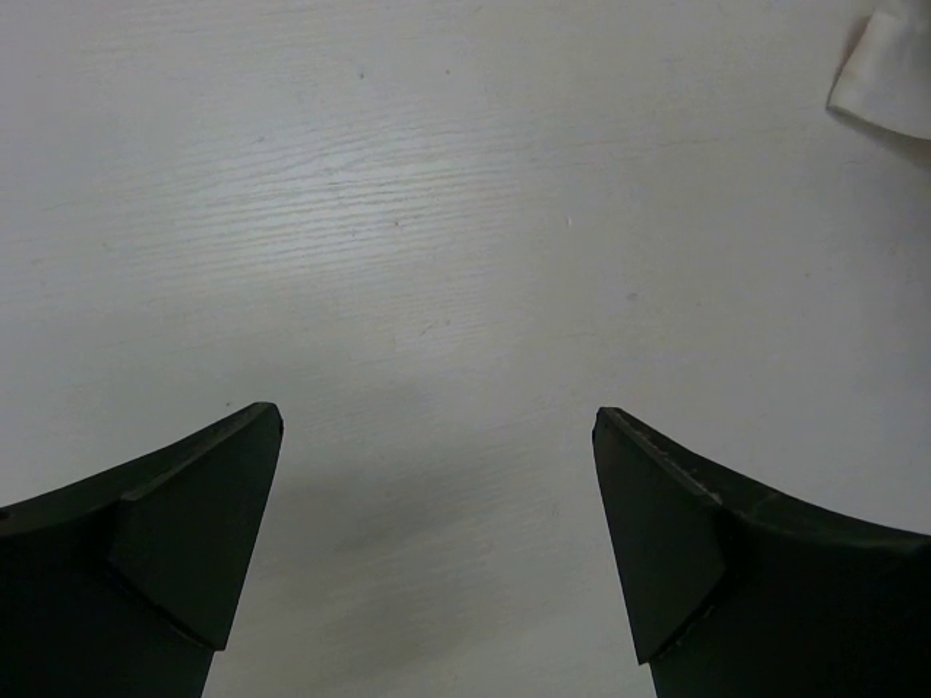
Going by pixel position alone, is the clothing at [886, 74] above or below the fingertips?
above
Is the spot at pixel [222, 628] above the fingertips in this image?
no
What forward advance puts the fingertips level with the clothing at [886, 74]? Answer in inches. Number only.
10.2
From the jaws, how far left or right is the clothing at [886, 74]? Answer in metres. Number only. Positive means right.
0.258
